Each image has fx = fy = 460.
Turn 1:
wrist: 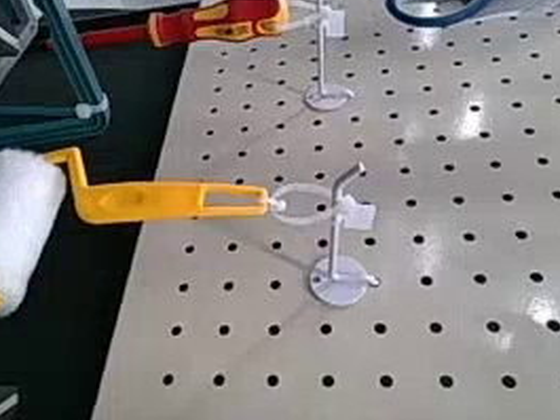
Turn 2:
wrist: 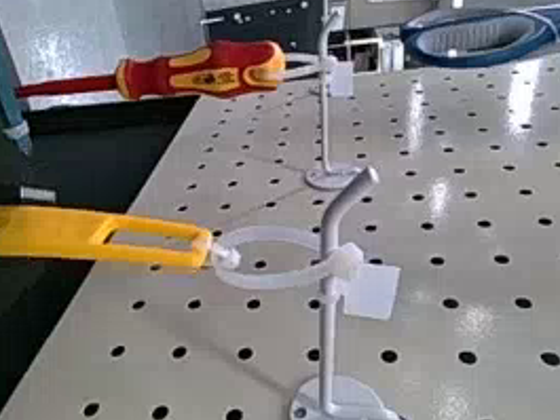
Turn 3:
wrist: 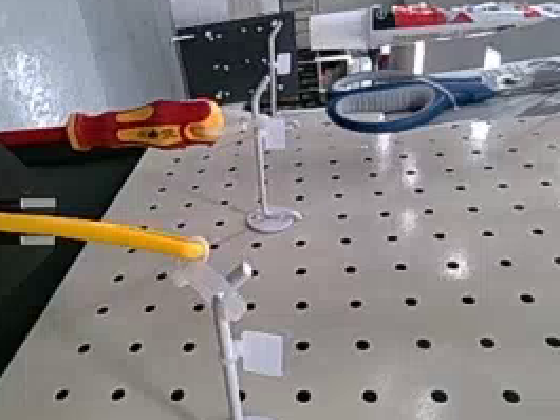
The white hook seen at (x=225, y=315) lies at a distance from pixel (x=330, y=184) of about 9.6 inches.
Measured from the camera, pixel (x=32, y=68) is 78.9 inches away.
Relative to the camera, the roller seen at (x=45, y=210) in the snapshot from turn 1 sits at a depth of 9.0 inches.
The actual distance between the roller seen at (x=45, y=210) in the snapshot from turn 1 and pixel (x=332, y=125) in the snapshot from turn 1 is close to 8.6 inches.
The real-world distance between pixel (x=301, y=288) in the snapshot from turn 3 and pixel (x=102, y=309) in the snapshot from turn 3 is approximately 4.6 inches.
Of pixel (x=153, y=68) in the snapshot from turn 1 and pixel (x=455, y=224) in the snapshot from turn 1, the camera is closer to pixel (x=455, y=224) in the snapshot from turn 1.
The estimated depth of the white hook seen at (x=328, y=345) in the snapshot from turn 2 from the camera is 5.3 inches.
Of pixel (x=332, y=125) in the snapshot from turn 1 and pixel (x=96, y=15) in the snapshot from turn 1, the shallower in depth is pixel (x=332, y=125) in the snapshot from turn 1.
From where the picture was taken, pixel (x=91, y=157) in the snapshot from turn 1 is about 15.7 inches away.
